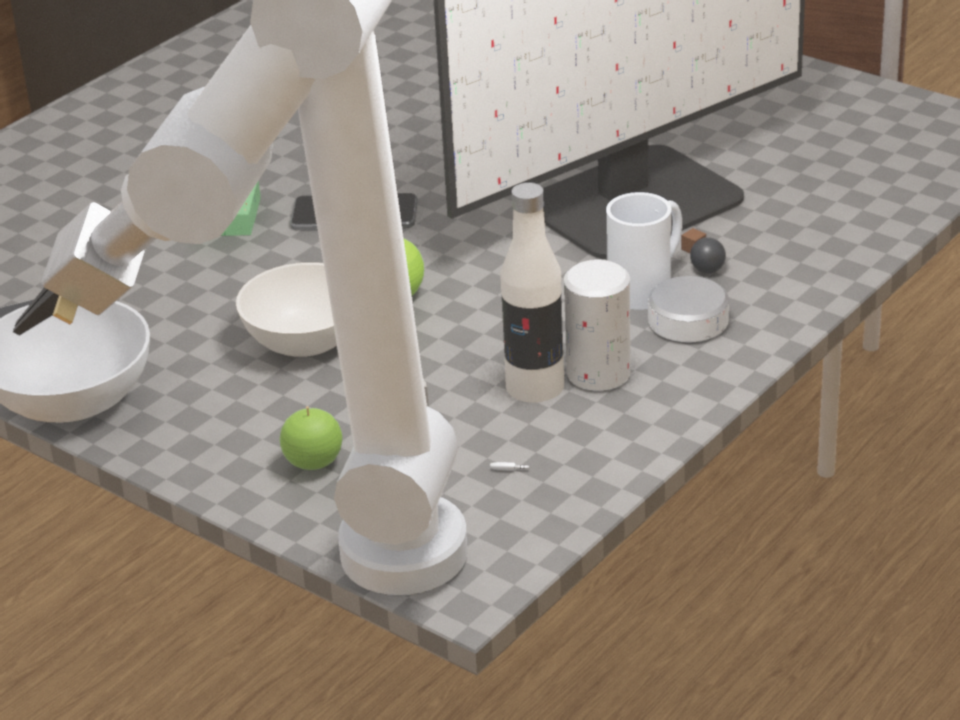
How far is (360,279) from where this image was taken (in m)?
1.801

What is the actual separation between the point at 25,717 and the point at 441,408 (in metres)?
1.241

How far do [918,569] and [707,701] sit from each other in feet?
1.458

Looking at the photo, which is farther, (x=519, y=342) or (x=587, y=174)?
(x=587, y=174)

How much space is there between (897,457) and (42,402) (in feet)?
5.988

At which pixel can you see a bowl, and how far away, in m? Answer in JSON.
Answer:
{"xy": [289, 310], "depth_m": 2.344}

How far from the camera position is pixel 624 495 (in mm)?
2071

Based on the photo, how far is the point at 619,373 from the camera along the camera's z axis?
7.232ft

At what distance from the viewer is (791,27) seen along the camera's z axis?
8.337 feet

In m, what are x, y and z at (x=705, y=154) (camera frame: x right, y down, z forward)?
(0.272, -0.248, 2.608)

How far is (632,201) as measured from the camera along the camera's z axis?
2.333 meters

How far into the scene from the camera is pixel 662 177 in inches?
100.30

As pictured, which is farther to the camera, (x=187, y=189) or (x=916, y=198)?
(x=916, y=198)

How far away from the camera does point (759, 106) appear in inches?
106.37

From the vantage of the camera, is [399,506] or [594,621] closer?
[399,506]

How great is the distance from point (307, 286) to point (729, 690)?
1115mm

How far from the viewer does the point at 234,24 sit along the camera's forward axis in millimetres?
2967

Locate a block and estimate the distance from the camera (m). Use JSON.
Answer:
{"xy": [691, 239], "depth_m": 2.411}

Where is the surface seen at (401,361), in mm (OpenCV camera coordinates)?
(-67, 1, 1856)
